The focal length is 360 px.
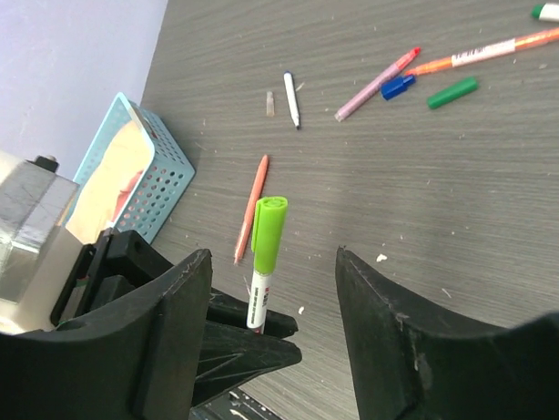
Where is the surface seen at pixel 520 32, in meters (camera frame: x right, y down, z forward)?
(0.202, -0.149, 0.300)

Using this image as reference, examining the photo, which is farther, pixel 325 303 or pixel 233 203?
pixel 233 203

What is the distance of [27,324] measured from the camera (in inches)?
5.71

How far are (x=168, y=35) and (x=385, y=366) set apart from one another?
30.56 inches

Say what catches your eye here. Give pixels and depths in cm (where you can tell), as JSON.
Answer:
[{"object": "orange pen", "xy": [251, 208]}, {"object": "pink pen", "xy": [376, 83], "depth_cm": 37.1}, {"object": "small white pen", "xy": [291, 98], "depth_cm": 44.6}, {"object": "orange-and-white pen", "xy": [485, 53], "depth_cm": 30.8}, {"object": "blue cap", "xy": [399, 87], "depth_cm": 35.1}, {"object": "green cap", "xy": [452, 92], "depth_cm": 31.8}]

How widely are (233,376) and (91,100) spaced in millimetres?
701

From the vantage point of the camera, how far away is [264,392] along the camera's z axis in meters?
0.396

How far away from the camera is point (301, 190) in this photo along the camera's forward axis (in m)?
0.417

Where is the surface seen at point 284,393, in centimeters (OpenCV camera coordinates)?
(0.5, 19.5, 37.9)

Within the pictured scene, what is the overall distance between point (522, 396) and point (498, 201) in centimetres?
28.7

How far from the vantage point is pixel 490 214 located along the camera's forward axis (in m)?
0.288

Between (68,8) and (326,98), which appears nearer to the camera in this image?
(326,98)

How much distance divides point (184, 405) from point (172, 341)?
2.6 centimetres

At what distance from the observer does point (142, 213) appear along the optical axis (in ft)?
1.791

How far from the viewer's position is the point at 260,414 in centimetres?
39.2

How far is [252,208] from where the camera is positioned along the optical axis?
1.485 ft

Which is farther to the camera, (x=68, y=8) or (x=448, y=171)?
(x=68, y=8)

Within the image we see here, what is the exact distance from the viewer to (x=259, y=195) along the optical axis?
17.91 inches
